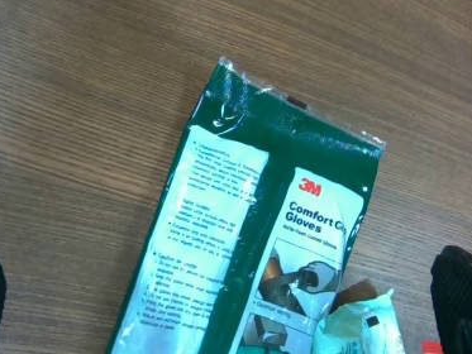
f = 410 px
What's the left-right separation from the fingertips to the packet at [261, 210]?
2.7 cm to the right to line up with the packet at [261, 210].
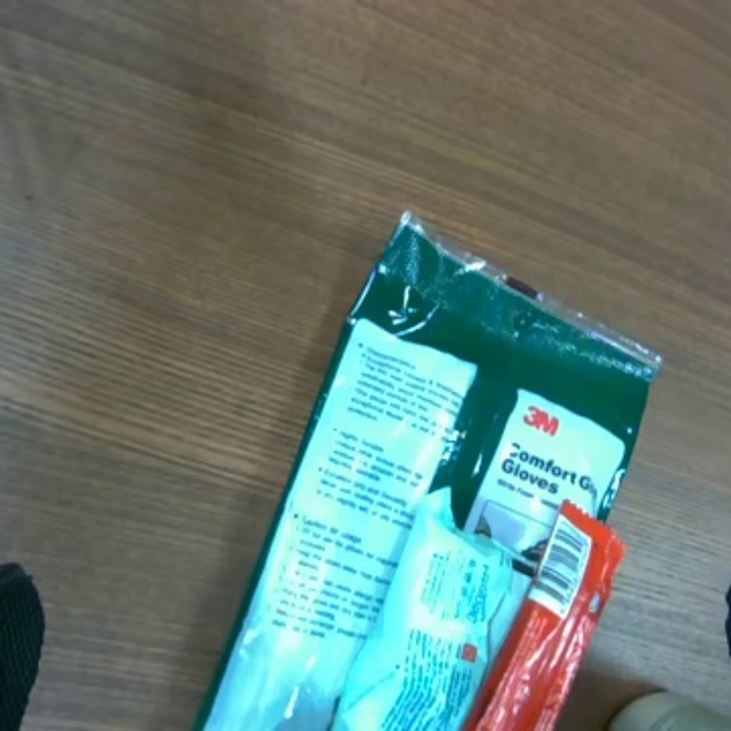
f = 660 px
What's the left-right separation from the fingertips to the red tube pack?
5.2 cm to the right to line up with the red tube pack.
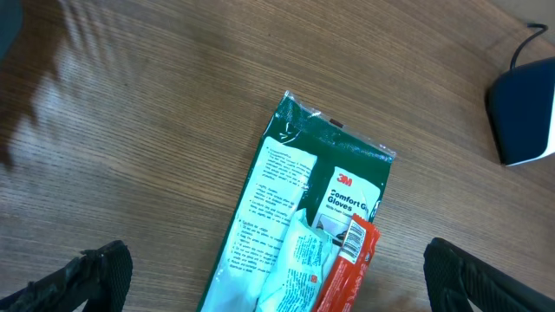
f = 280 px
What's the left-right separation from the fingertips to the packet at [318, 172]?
3.8 cm to the right to line up with the packet at [318, 172].
